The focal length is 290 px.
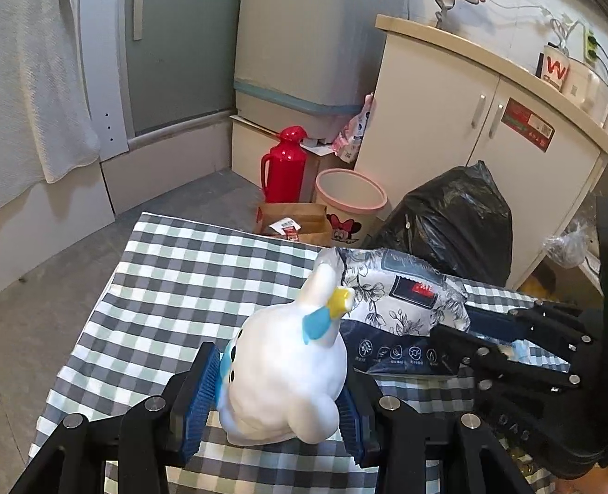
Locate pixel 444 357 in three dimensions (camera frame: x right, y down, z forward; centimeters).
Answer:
(9.3, 6.7, 15.8)

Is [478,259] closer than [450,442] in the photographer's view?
No

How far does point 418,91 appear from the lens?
705 mm

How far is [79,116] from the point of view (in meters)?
0.599

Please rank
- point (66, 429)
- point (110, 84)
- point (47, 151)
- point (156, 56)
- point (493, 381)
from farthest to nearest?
point (156, 56) > point (110, 84) > point (47, 151) > point (493, 381) > point (66, 429)

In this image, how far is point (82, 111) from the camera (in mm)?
607

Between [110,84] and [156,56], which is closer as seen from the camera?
[110,84]

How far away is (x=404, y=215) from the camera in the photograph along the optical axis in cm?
76.0

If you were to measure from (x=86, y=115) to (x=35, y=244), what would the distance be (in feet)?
1.606

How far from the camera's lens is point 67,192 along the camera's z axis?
70.9 centimetres

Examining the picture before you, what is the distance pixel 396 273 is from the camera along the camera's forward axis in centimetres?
16.9

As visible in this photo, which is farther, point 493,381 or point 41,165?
point 41,165

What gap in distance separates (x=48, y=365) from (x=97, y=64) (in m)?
0.924

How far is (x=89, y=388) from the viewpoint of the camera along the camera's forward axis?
0.117 meters

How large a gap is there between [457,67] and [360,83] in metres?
0.350

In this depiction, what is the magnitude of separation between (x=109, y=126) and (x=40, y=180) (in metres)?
0.301

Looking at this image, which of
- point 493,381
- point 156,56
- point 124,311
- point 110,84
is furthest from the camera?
point 156,56

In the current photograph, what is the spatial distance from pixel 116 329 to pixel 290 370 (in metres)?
0.146

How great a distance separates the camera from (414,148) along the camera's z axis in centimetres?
80.6

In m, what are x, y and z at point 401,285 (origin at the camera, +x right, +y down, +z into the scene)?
(0.060, 0.022, 0.166)

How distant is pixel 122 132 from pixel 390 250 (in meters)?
1.020

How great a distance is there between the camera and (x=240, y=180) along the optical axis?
1251 millimetres

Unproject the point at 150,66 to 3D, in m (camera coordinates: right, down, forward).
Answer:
(-0.504, -0.653, 0.747)
